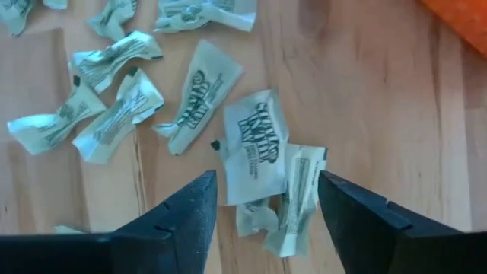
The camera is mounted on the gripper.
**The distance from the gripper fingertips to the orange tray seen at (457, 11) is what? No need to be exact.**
About 4 in.

